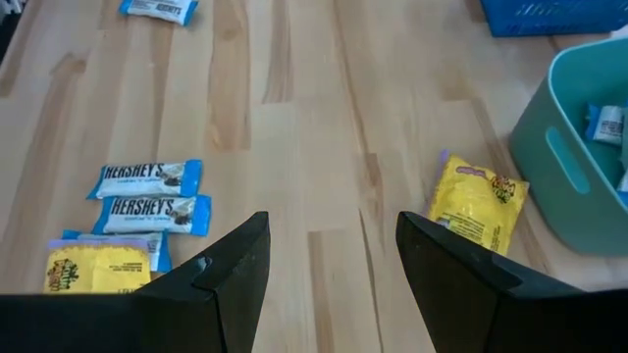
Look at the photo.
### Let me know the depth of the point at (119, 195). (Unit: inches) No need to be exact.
Around 10 inches.

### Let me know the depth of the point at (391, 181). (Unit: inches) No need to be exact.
Around 11 inches.

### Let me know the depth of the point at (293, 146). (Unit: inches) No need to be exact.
Around 11 inches.

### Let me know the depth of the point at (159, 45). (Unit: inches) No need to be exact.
Around 14 inches.

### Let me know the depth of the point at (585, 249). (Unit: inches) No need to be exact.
Around 9 inches.

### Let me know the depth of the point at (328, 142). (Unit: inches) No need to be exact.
Around 11 inches.

